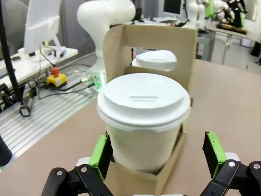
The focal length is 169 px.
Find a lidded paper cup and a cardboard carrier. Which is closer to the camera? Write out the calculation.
Lidded paper cup: pixel (143, 118), depth ~ 13.0 cm
Cardboard carrier: pixel (182, 48), depth ~ 17.5 cm
Comparison: 13.0 < 17.5
Answer: lidded paper cup
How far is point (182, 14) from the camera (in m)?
2.480
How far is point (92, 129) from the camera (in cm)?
35.0
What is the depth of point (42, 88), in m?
0.760
